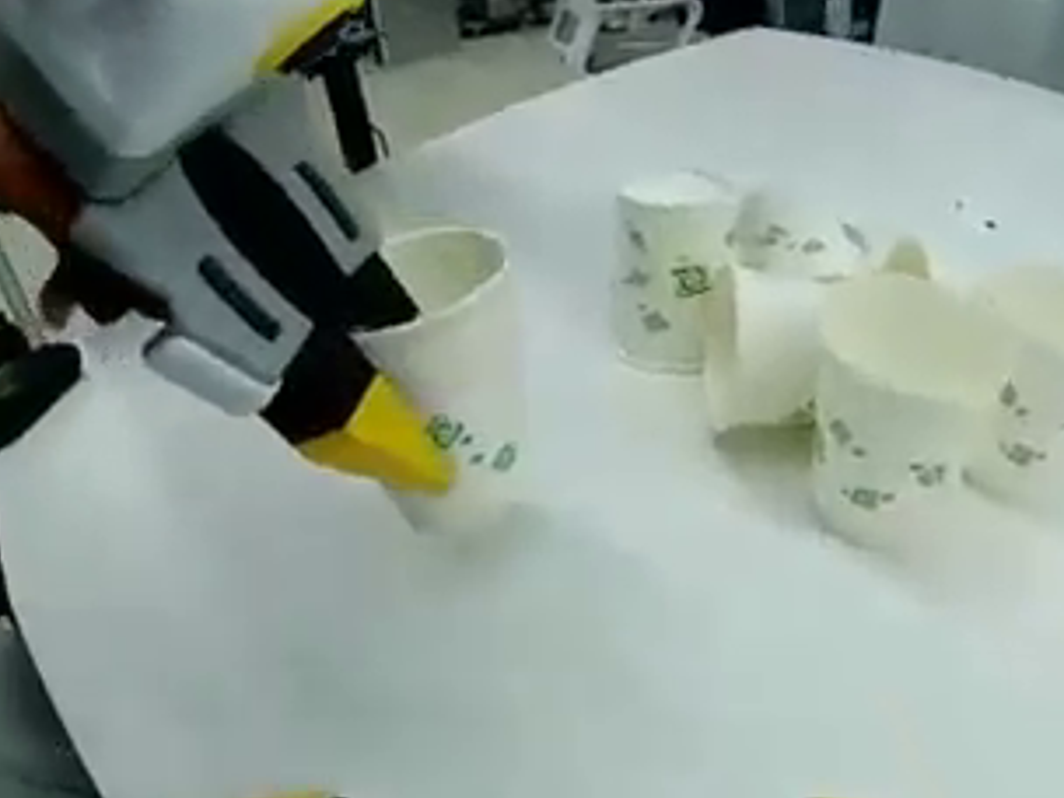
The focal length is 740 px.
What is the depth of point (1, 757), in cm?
20.0
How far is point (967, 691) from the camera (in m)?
0.21
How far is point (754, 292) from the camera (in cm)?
27.5
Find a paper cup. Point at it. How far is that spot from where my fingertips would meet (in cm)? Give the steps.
Where the fingertips would meet: at (624, 739), depth: about 12.8 cm
Paper cup: at (456, 358), depth: about 21.3 cm
Forward = object depth - fingertip depth = 21.3 - 12.8 = 8.5 cm
Right of the fingertips: about -4.3 cm
Down from the fingertips: about -7.9 cm
Straight-line distance = sqrt(forward^2 + right^2 + down^2) = sqrt(8.5^2 + (-4.3)^2 + (-7.9)^2) = 12.4 cm
